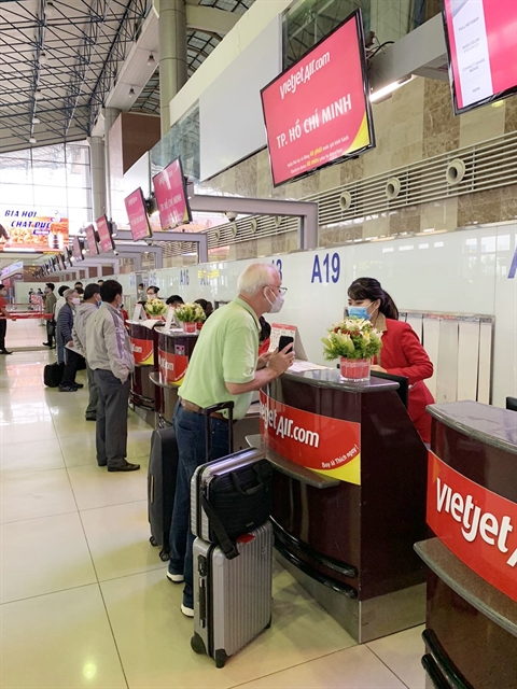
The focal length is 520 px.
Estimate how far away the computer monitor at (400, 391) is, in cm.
245.9
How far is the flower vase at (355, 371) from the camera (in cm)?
237.1
